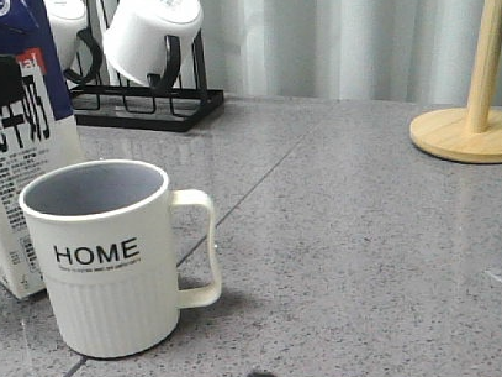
Question: Jaw opening for the cup?
Answer: My estimate is 10.3 cm.

Question: Checking: how far is the cup from my camera right now?
Answer: 32.8 cm, roughly.

